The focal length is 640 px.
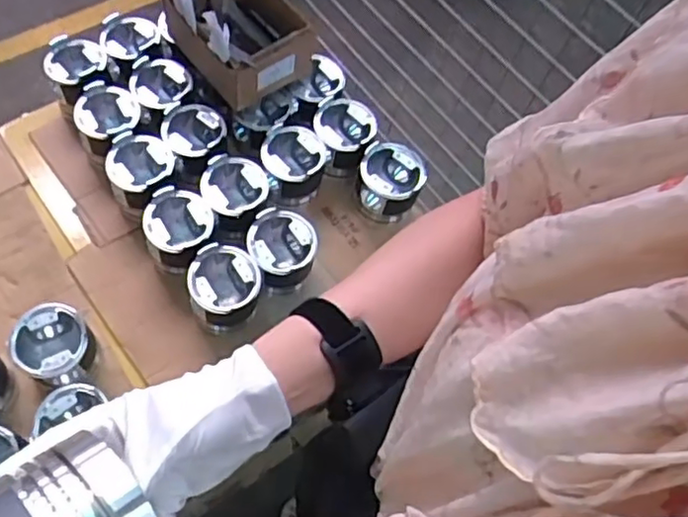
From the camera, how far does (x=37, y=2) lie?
2.001m

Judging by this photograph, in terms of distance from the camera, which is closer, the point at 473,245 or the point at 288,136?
the point at 473,245

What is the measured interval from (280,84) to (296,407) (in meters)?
0.707

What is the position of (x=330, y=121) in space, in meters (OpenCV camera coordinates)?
(-0.022, -0.219, 1.014)

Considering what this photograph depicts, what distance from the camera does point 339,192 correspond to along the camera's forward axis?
3.502ft

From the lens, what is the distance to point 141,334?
2.968ft

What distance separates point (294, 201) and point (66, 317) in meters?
0.386

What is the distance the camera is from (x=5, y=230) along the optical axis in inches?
37.73

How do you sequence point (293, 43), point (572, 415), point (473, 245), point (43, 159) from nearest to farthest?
point (572, 415) < point (473, 245) < point (293, 43) < point (43, 159)

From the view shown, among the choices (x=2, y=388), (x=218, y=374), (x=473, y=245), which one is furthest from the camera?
(x=2, y=388)

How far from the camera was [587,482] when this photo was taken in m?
0.231

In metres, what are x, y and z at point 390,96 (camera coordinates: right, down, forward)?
(0.070, -0.247, 0.979)

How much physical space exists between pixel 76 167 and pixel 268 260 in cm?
39.9

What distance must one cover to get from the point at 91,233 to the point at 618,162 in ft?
2.845

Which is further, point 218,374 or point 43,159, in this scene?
point 43,159

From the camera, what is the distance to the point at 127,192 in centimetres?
91.7

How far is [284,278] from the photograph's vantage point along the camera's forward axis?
2.958 feet

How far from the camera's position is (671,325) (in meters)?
0.226

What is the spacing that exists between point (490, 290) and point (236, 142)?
0.807 meters

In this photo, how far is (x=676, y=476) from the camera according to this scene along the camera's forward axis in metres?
0.215

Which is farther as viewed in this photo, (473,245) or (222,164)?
(222,164)

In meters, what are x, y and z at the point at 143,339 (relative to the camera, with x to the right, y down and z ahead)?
(-0.290, 0.117, 0.901)

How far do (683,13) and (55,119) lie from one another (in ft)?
3.329
